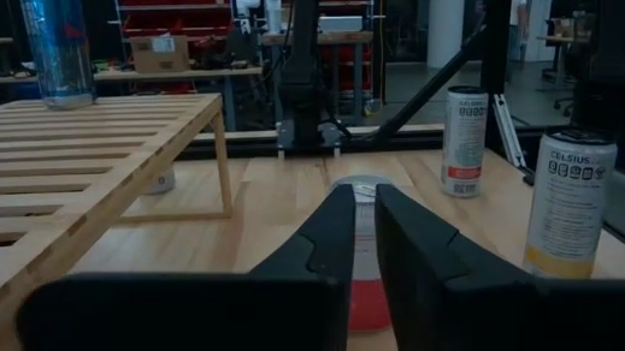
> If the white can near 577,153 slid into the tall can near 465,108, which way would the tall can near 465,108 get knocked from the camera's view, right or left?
Left.
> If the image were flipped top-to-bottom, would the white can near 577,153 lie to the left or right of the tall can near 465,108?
Right.
